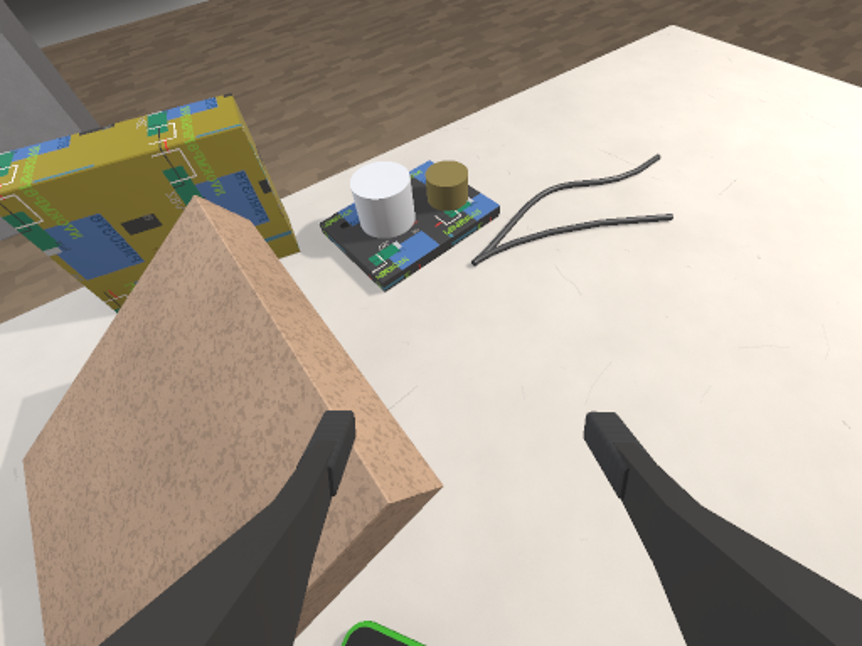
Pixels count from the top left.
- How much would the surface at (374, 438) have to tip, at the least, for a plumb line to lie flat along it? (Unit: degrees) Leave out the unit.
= 33
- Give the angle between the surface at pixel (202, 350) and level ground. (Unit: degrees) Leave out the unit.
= 33
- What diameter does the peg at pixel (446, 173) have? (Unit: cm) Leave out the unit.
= 3.5
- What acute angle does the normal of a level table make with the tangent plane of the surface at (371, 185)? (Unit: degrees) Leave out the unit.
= 90
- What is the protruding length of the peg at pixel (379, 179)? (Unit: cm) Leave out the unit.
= 3.9
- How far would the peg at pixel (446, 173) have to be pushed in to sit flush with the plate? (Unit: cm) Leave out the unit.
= 2.4
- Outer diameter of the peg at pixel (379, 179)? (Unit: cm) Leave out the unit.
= 4.6
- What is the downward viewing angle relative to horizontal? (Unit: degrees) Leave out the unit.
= 55
